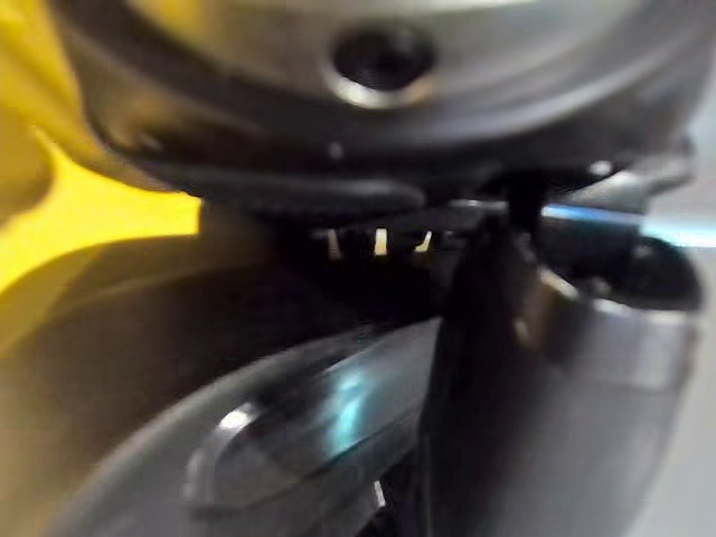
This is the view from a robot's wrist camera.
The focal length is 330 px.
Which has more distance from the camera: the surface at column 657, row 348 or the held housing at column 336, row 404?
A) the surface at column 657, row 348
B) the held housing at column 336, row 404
B
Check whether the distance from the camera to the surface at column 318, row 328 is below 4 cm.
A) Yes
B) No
B
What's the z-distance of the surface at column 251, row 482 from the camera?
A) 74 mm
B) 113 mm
A
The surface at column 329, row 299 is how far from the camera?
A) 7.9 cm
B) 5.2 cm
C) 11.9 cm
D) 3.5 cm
A
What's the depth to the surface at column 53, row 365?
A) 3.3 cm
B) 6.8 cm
B
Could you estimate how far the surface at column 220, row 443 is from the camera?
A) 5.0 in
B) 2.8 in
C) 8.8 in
B
